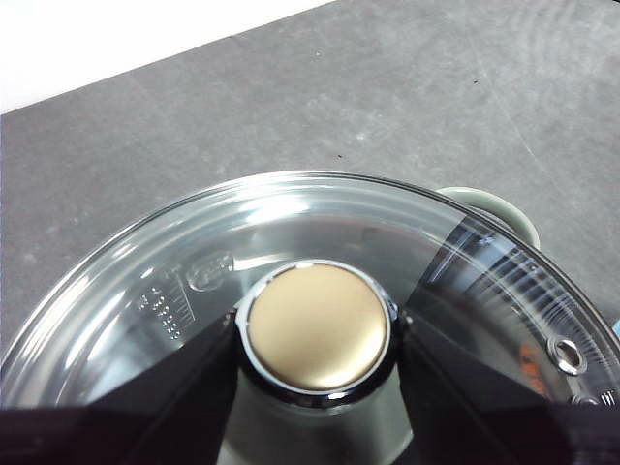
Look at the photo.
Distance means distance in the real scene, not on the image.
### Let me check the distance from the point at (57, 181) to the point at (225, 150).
about 16.5 centimetres

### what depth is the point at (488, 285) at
about 17.3 centimetres

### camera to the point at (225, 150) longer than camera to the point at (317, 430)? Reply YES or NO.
YES

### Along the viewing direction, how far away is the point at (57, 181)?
about 43.6 centimetres

